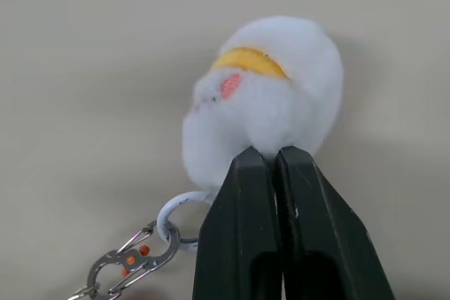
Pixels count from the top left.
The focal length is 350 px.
What's the minimum gripper opening that fits around the small white fluffy plush charm at 265,94? No need to be exact. Reply in plain English.
Answer: I'd put it at 2 inches.
The small metal clip at 133,260 or the small white fluffy plush charm at 265,94, farther from camera? Reply in plain English.
Answer: Probably the small metal clip.
